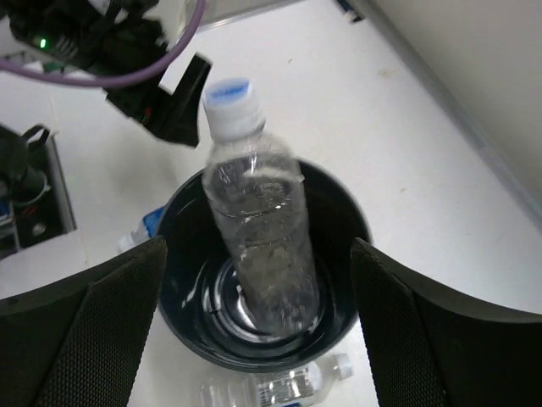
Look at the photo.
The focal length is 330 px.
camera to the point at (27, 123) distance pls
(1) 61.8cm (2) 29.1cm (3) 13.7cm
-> 1
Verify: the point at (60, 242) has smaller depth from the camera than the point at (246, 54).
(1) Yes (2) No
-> 1
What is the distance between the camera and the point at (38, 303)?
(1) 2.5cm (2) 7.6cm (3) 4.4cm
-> 2
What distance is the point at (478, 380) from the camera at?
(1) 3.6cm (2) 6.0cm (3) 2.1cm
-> 2
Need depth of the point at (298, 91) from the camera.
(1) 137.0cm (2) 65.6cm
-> 2
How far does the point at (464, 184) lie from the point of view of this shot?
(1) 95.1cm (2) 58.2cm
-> 2
